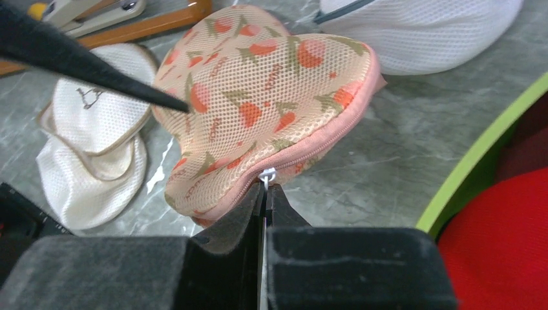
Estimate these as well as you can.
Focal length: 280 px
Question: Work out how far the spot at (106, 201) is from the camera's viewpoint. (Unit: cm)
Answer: 35.1 cm

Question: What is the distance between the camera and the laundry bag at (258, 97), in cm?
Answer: 17.9 cm

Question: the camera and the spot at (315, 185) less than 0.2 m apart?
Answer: No

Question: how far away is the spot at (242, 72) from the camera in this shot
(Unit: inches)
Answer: 7.3 in

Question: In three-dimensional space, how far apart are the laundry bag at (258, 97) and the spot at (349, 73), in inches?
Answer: 2.3 in

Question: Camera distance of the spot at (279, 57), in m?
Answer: 0.184 m

